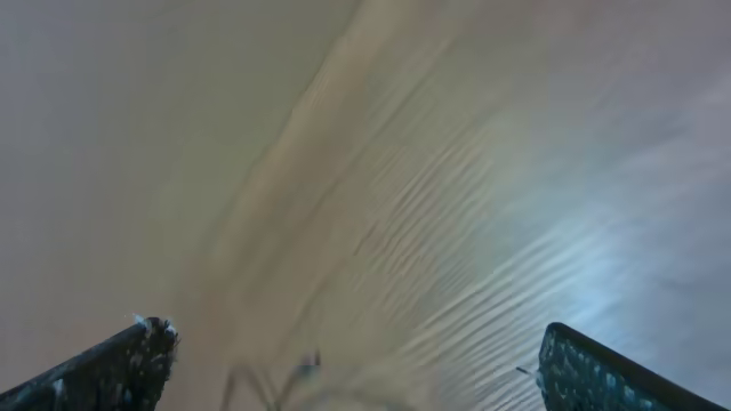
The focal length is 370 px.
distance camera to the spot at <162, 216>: 59 centimeters.
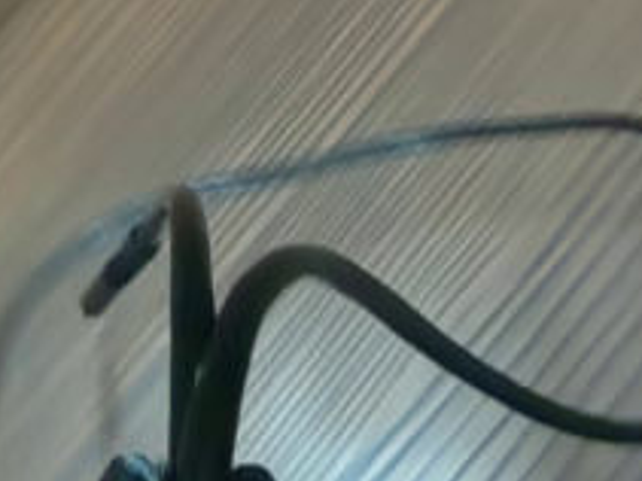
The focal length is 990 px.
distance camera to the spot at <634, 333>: 37 centimeters.
